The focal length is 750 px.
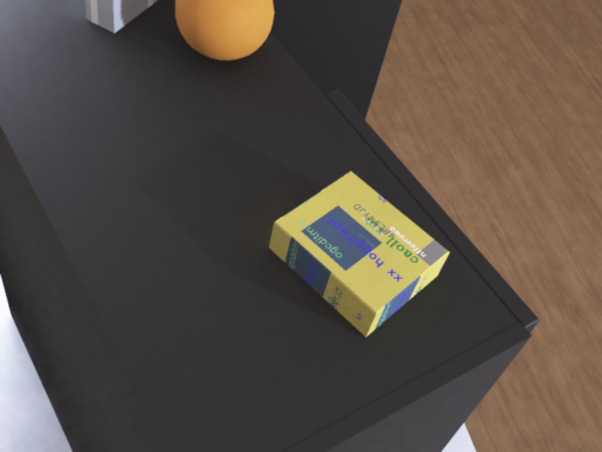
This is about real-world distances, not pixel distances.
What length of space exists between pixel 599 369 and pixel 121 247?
187.7 cm

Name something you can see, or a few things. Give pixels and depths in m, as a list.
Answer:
- box (357, 251): 0.461 m

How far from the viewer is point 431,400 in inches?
17.94

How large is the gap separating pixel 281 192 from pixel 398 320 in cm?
12.2

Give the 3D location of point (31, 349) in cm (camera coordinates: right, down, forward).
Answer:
(-32.4, 14.9, 90.1)

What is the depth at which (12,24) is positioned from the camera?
58.1cm

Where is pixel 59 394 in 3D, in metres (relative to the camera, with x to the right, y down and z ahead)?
(-0.254, 0.177, 0.789)

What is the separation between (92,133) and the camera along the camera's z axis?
52.4cm

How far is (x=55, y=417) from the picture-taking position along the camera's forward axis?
91.3 cm

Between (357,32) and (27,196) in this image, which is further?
(357,32)

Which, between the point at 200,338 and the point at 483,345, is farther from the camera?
the point at 483,345

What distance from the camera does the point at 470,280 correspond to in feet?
1.629

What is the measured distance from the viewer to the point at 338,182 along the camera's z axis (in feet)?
1.623

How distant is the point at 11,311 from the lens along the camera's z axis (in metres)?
0.958

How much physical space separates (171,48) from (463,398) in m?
0.345

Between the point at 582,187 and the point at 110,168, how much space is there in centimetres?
226.2

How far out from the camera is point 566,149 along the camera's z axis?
2.609m

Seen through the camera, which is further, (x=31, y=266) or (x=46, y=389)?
(x=46, y=389)
